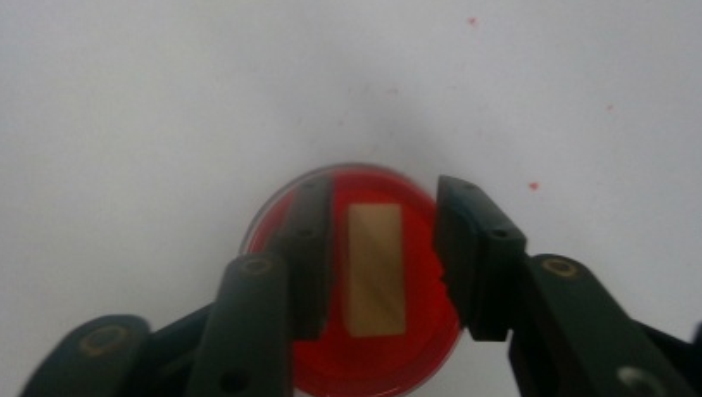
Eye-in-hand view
Operator: Find a small tan rectangular block. Give the pixel, then the depth in inches. If it isn't there, say 'skip'.
Robot: (375,270), 4.9 in
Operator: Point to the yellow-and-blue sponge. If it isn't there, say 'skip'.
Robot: skip
